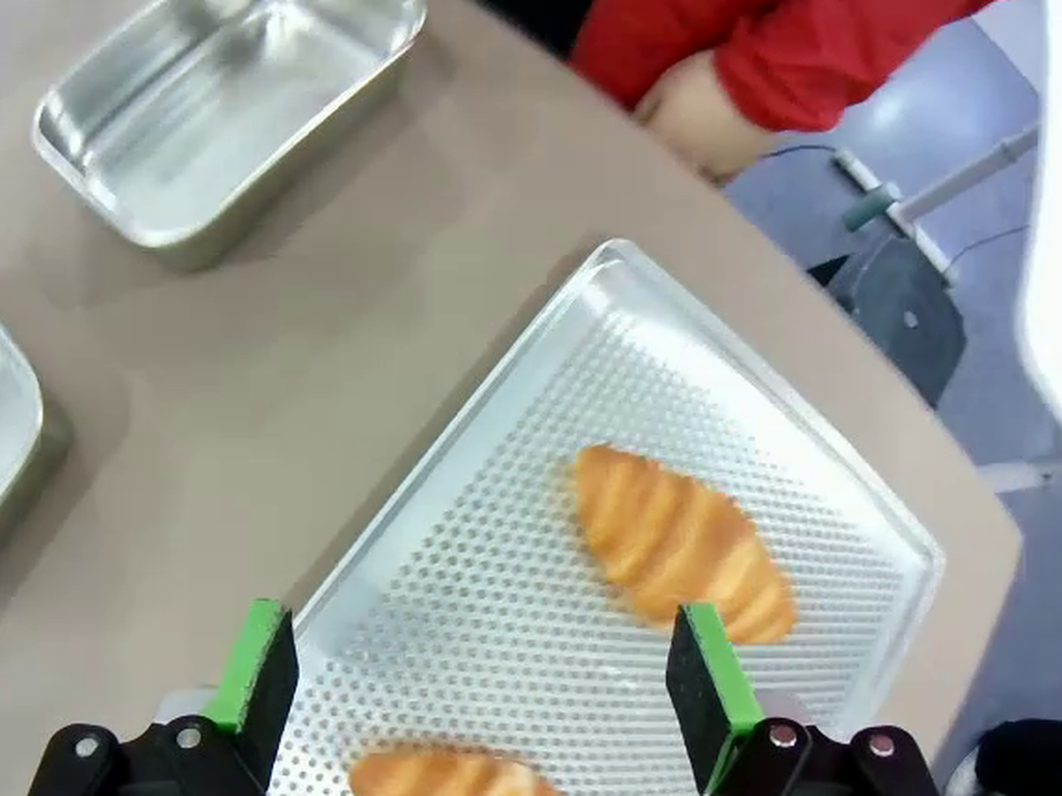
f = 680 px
Q: What's the grasp width for the golden-brown flaky croissant located at x=683, y=543?
A: 7.1 cm
